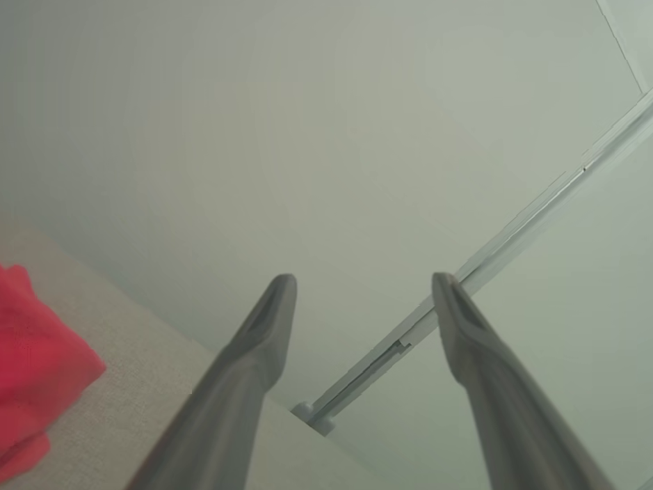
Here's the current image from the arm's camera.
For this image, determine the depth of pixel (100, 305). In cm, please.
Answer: around 37.0 cm
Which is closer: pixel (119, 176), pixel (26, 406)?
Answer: pixel (26, 406)
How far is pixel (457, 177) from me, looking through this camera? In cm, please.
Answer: around 65.5 cm
